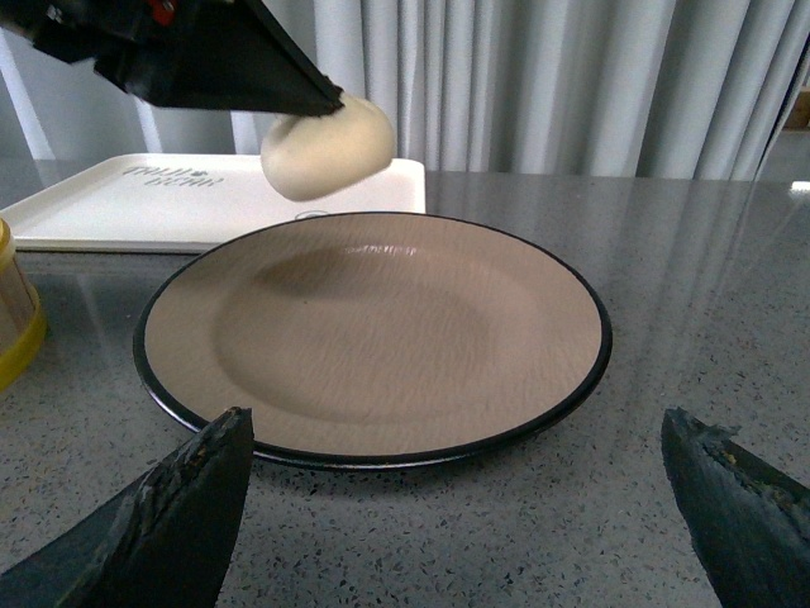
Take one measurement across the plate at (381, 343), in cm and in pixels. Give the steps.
Physical span: about 20.7 cm
Edges: (133, 341), (611, 341)
Span in the image = 611 - 133 = 478 px
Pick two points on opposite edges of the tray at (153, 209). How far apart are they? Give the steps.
Physical span: about 38.7 cm
Edges: (15, 203), (425, 203)
Span in the image = 425 - 15 = 410 px
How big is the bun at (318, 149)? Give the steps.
Physical span: about 6.4 cm
Edges: (264, 171), (390, 122)
Span in the image = sqrt((390 - 264)^2 + (171 - 122)^2) = 135 px
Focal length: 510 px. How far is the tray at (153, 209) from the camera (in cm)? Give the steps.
Depth = focal length * physical span / span in the image = 510 * 38.7 / 410 = 48.1 cm
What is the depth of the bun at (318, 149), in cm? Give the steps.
Depth = focal length * physical span / span in the image = 510 * 6.4 / 135 = 24.2 cm
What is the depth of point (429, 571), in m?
0.177
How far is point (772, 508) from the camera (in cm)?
7.1
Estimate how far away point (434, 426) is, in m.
0.181
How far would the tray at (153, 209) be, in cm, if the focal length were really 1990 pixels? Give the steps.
Depth = focal length * physical span / span in the image = 1990 * 38.7 / 410 = 187.8 cm
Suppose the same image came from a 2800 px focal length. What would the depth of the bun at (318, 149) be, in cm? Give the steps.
Depth = focal length * physical span / span in the image = 2800 * 6.4 / 135 = 132.7 cm
